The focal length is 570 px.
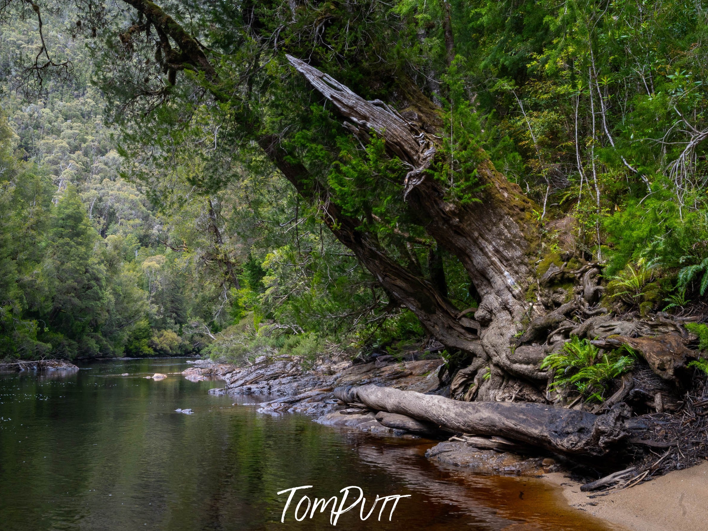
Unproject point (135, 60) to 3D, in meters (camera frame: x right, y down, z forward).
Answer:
(-5.25, -4.94, 13.63)

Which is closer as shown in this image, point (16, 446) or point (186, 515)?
point (186, 515)

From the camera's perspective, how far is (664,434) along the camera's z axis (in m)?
6.34

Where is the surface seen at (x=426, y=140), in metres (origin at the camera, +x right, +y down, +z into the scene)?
(1.22, -2.10, 9.63)

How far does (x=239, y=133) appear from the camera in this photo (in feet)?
39.1

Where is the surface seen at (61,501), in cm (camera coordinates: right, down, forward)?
(-353, 284, 683)

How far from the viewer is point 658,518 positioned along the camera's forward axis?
17.7 ft

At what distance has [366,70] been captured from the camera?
34.7ft

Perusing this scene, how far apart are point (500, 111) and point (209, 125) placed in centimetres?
750

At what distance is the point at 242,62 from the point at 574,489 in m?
8.58

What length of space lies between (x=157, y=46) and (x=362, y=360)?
991 cm

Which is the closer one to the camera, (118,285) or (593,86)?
(593,86)

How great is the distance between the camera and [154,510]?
6.46 metres

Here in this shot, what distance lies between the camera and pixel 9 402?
17.4 meters

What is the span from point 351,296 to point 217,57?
5.86 m

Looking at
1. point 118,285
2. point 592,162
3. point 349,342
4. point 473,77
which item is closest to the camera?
point 592,162

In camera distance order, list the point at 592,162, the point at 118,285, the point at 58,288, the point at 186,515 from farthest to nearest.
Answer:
the point at 118,285 > the point at 58,288 > the point at 592,162 > the point at 186,515

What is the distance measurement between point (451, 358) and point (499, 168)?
372 cm

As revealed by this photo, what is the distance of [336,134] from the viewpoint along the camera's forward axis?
10.5 metres

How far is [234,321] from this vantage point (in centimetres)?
3740

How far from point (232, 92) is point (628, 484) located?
8739 mm

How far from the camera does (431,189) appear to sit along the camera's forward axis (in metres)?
9.56

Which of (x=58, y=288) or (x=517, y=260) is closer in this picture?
(x=517, y=260)
